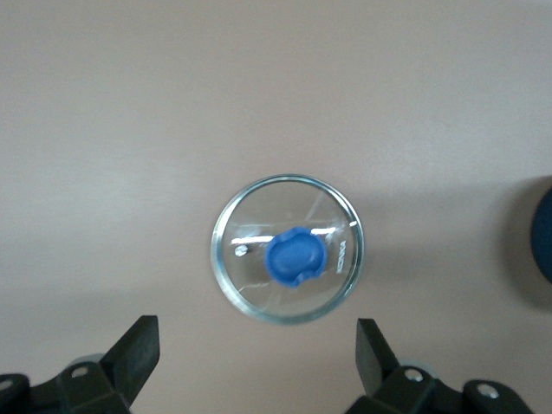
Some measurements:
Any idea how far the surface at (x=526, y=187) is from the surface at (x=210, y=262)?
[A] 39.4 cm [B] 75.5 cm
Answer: A
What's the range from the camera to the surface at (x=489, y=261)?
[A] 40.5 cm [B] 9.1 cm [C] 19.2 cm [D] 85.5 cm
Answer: A
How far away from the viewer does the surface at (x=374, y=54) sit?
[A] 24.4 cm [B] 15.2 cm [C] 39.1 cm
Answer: C
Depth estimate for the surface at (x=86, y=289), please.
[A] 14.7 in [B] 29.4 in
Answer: A
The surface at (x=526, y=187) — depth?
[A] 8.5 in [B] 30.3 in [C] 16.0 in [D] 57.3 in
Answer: C
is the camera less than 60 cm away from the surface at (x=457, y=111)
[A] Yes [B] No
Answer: A
